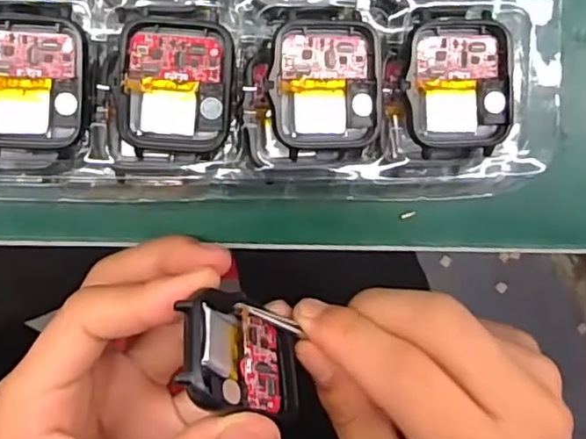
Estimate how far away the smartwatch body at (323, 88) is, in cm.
20.8
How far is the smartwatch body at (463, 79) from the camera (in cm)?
20.9
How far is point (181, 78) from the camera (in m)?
0.200
